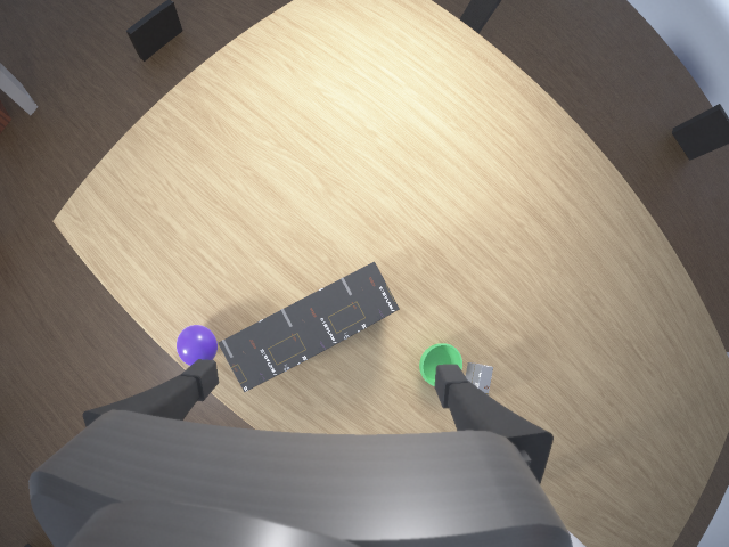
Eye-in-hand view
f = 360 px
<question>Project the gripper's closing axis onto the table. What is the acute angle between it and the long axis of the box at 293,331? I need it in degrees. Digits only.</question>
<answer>28</answer>
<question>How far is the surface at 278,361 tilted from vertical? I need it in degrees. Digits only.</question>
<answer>90</answer>
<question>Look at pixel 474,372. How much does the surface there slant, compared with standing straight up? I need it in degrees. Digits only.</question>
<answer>1</answer>
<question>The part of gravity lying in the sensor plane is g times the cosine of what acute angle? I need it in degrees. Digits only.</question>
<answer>77</answer>
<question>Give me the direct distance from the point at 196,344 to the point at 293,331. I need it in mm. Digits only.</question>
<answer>133</answer>
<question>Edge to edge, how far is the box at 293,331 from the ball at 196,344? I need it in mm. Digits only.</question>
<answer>15</answer>
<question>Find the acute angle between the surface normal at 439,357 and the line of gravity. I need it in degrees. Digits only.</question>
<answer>0</answer>
